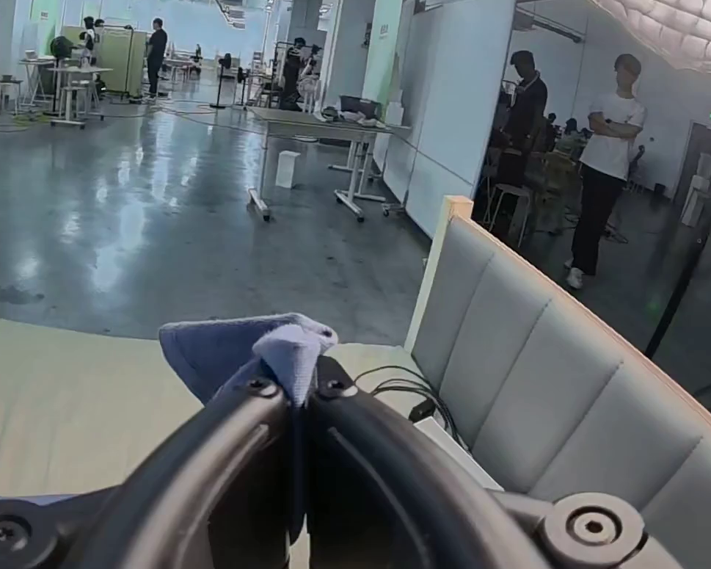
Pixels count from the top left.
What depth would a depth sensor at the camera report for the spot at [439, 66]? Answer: 2.94 metres
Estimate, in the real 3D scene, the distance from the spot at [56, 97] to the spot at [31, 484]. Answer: 5.99 metres
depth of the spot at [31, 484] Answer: 0.47 metres
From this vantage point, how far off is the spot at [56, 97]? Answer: 4.32 metres
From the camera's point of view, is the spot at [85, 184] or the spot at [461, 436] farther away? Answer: the spot at [85, 184]
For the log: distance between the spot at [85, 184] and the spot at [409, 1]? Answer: 3.32 metres
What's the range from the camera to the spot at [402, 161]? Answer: 3.73 metres
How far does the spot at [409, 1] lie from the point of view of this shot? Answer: 3.23 metres
